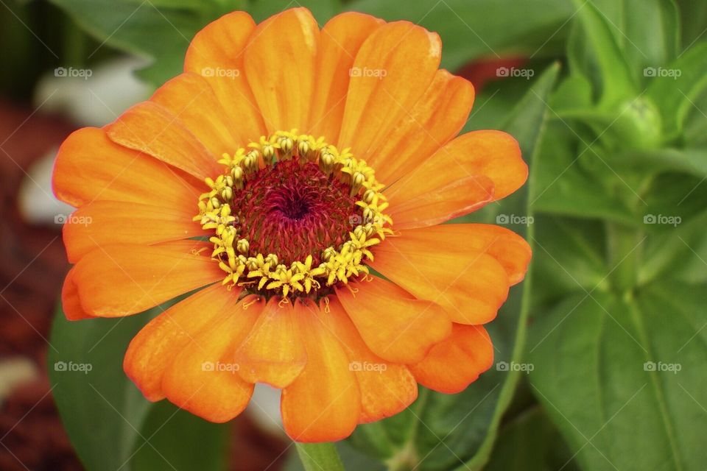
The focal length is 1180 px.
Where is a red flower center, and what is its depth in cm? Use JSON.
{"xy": [294, 211], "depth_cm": 17.6}
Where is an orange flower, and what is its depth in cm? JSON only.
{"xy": [297, 221], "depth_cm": 17.4}
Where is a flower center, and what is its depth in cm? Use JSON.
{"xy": [293, 215], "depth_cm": 17.6}
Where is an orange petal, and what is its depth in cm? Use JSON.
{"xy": [142, 276], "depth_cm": 16.3}
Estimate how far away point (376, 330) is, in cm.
16.1
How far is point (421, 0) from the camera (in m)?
0.23
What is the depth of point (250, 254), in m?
0.17
